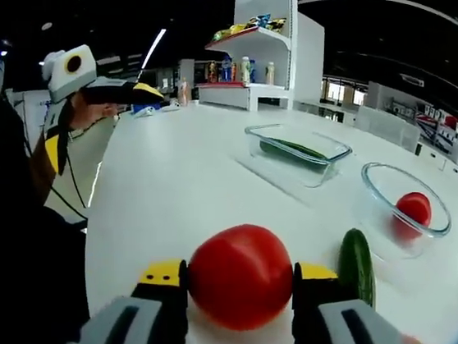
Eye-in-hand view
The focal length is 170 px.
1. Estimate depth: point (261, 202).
229 mm.
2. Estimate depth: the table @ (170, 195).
243 mm.
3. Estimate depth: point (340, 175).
298 mm.
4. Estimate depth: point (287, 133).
399 mm.
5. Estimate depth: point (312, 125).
716 mm.
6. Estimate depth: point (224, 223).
195 mm.
